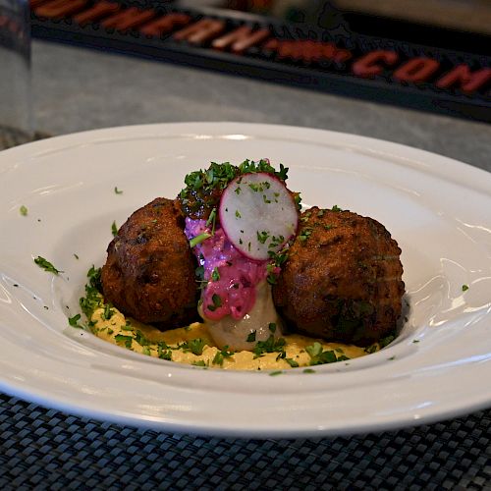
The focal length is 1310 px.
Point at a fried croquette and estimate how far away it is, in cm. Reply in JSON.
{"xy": [341, 278], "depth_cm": 53.6}
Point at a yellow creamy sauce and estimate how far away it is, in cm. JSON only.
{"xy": [209, 351], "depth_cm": 54.0}
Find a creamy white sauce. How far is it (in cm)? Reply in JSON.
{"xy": [247, 323], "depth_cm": 55.0}
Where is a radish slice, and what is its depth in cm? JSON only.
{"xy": [257, 214], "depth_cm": 55.1}
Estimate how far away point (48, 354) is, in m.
0.473
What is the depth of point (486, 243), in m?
0.591
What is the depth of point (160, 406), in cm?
44.6
